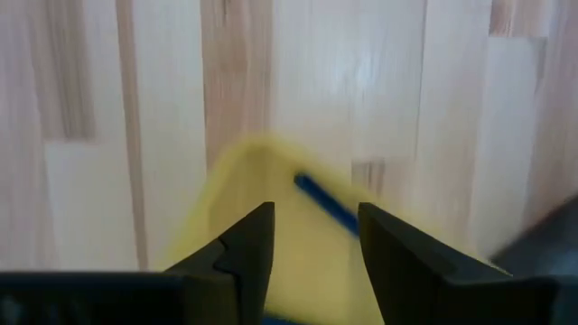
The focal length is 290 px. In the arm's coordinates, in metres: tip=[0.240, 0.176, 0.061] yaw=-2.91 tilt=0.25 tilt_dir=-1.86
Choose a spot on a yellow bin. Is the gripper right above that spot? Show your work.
Yellow bin: at (302, 244)
Going straight down, the gripper lands at: (292, 177)
Gap right in the picture ≈ 0.008 m
Gap up in the picture ≈ -0.045 m
Picture right, in the arm's axes = (cos(yaw), sin(yaw)) = (cos(-2.91), sin(-2.91)) = (-0.973, -0.230)
Picture up, in the arm's axes = (-sin(yaw), cos(yaw)) = (0.230, -0.973)
Move = gap right × picture right + gap up × picture up = 0.008 × (-0.973, -0.230) + (-0.045) × (0.230, -0.973) = (-0.018, 0.042) m
Target = tip + move = (0.240, 0.176) + (-0.018, 0.042) = (0.222, 0.218) m
Distance to move = √((-0.018)² + 0.042²) = 0.046 m
Lined up (within 0.02 m)? 0.046 ≥ 0.02, so no
